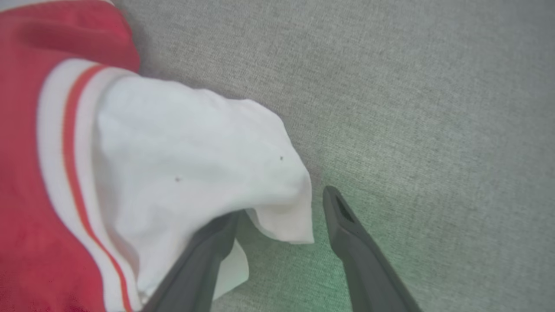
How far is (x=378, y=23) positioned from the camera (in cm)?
13.7

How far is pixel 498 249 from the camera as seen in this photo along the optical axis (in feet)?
0.387

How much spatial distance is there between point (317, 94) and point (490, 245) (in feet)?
0.432

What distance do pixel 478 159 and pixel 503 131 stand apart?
2.9 cm

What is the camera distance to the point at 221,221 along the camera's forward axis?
82 mm

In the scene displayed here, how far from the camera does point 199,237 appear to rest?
0.074 meters

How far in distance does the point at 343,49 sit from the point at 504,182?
0.127 metres

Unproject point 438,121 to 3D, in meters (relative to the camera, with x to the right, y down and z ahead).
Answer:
(0.097, -0.021, 0.128)

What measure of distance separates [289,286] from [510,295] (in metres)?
0.129

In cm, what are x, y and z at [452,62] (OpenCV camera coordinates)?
(11.4, -6.1, 13.6)

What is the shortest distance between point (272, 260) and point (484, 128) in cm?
15.1

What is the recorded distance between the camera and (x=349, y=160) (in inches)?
4.72

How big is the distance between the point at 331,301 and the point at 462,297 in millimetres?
74

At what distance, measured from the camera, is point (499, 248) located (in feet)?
0.387

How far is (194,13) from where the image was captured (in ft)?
0.428

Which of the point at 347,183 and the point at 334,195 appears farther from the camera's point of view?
the point at 347,183

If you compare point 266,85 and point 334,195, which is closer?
point 334,195

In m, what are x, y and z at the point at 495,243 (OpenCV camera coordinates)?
(0.126, 0.050, 0.118)

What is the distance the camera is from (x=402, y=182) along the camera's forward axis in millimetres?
120

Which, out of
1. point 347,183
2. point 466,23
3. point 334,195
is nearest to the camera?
point 334,195

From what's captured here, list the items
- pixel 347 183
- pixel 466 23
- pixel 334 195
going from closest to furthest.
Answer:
pixel 334 195, pixel 347 183, pixel 466 23

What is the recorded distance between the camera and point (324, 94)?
0.411 ft
